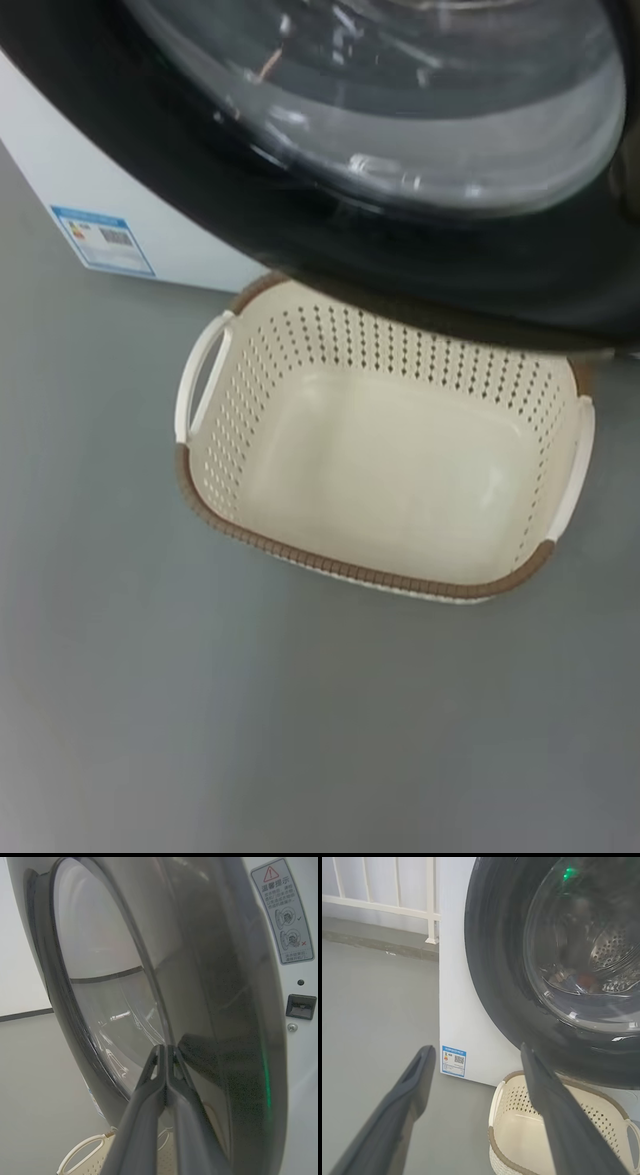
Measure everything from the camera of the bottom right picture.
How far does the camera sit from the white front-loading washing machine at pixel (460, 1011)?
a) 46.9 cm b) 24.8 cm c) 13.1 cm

a

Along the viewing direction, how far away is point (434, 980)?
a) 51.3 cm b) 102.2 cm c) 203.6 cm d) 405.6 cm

b

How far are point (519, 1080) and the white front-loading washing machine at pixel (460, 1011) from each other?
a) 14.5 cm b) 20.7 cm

b

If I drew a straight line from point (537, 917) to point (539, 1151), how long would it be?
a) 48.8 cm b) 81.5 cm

a

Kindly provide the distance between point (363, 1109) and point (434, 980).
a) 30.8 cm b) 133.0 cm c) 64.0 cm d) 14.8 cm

c

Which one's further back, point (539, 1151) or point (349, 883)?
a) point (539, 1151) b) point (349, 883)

b

